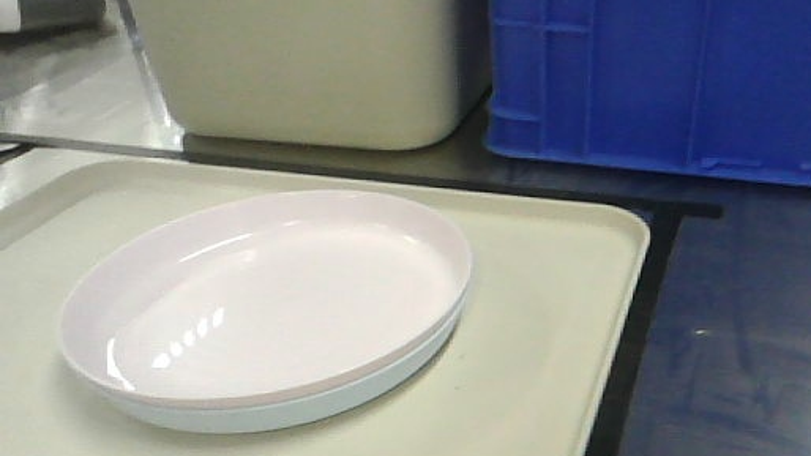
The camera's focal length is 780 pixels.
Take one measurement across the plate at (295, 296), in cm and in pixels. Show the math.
Physical size ≈ 18.1 cm
Opposite edges: (60, 330), (471, 272)
Apparent size = √((471 − 60)² + (330 − 272)²) = 415 px
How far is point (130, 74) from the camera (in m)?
0.717
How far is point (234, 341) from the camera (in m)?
0.358
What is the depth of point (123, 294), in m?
0.381
